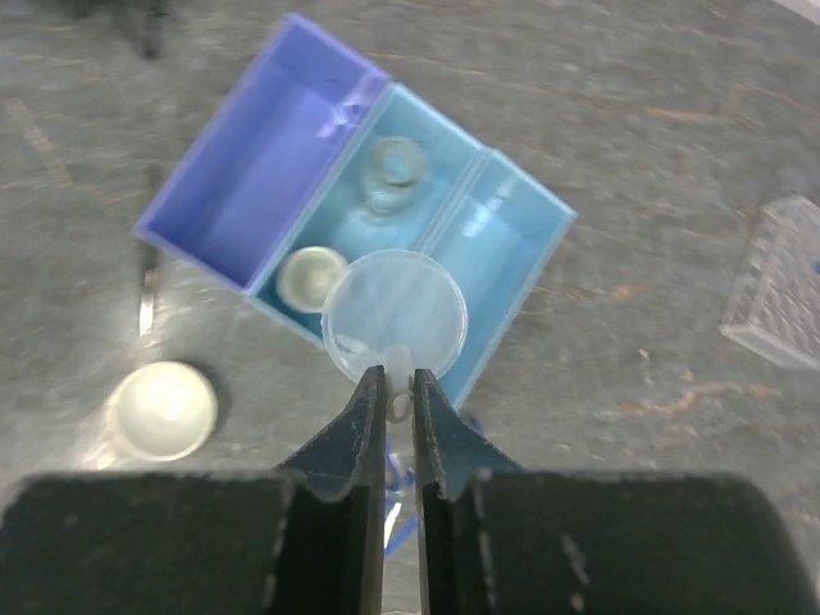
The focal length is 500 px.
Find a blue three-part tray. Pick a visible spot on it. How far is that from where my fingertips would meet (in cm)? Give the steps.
Where the fingertips would meet: at (401, 378), depth ≈ 14.9 cm
Blue three-part tray: at (265, 186), depth ≈ 37.2 cm
Forward = object depth − fingertip depth = 37.2 − 14.9 = 22.3 cm
Right of the fingertips ≈ -10.4 cm
Down from the fingertips ≈ -11.2 cm
Total distance = √(forward² + right² + down²) = √(22.3² + (-10.4)² + (-11.2)²) = 27.0 cm
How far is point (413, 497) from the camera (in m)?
0.38
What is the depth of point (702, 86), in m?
0.46
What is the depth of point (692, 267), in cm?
44.8
